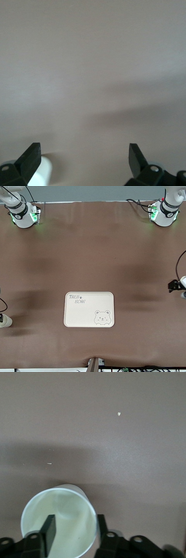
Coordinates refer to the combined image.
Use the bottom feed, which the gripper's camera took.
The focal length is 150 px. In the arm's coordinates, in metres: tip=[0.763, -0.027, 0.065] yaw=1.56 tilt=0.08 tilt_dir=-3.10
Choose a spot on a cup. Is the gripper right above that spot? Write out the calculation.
Cup: pixel (59, 522)
Where the gripper would land: (78, 505)
Error right in the picture ≈ -0.026 m
Error up in the picture ≈ -0.020 m
Picture right, in the arm's axes = (cos(yaw), sin(yaw)) = (cos(1.56), sin(1.56)) = (0.011, 1.000)
Picture up, in the arm's axes = (-sin(yaw), cos(yaw)) = (-1.000, 0.011)
Move = error right · picture right + error up · picture up = -0.026 · (0.011, 1.000) + (-0.020) · (-1.000, 0.011) = (0.020, -0.026) m
New position = tip + move = (0.763, -0.027) + (0.020, -0.026) = (0.783, -0.053) m
Length of the move = √(0.020² + (-0.026)²) = 0.033 m
Lined up (within 0.02 m)? 0.033 ≥ 0.02, so no
